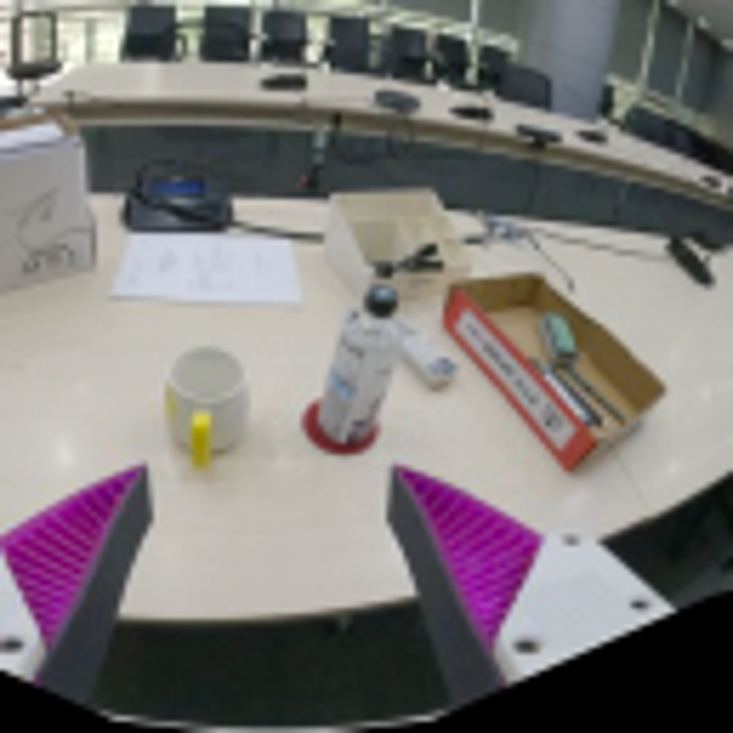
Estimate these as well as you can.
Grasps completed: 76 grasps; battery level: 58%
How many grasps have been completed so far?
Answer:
76 grasps
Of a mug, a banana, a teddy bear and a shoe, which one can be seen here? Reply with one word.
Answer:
Mug
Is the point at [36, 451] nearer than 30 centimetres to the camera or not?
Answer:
No.
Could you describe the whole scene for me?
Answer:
A gripper with two magenta-and-dark fingers reaches toward a pale table in what looks like a meeting room. On the table are a mug, a bottle, a sheet of paper, some boxes and a dark device with a cable. Behind it, another long table is lined with dark chairs.
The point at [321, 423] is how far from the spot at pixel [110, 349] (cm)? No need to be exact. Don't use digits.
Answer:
Twenty-nine centimetres.
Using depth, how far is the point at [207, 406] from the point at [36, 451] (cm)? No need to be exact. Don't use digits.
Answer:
Twenty-one centimetres.
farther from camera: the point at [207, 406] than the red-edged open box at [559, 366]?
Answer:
No.
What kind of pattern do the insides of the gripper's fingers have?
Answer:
They have a ribbed pattern of magenta stripes.
